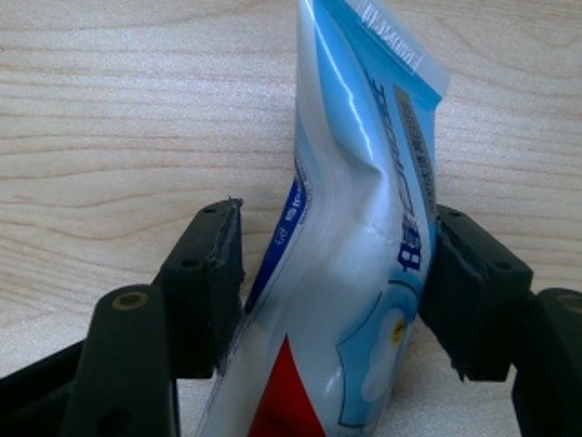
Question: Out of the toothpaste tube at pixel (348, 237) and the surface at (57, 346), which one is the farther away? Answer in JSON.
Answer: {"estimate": "surface at (57, 346)"}

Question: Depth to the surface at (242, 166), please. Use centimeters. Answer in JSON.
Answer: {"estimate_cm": 11.0}

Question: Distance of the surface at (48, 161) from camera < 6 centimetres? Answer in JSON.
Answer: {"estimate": false}

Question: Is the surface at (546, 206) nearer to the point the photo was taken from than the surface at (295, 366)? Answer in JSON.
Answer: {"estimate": false}

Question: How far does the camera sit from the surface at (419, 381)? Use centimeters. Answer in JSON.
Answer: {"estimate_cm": 10.6}

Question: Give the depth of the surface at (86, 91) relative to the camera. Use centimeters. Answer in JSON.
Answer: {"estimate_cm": 11.1}

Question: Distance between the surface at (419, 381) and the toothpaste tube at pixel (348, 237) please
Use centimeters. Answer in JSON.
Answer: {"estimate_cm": 6.2}

